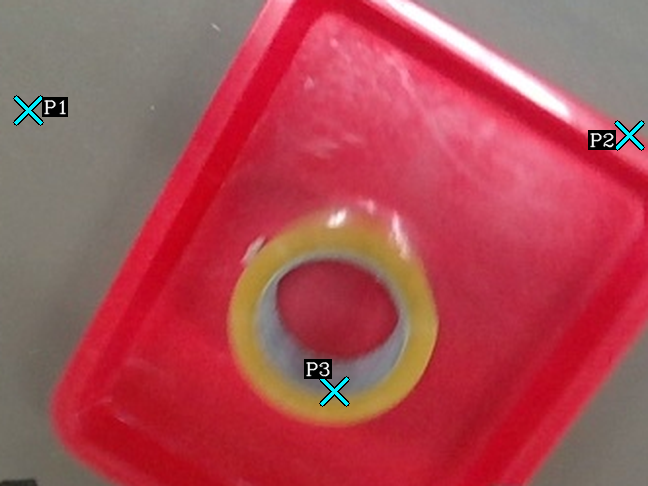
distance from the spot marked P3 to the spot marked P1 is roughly 24.7 cm
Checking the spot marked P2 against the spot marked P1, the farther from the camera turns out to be the spot marked P1.
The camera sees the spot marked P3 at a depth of 42.2 cm.
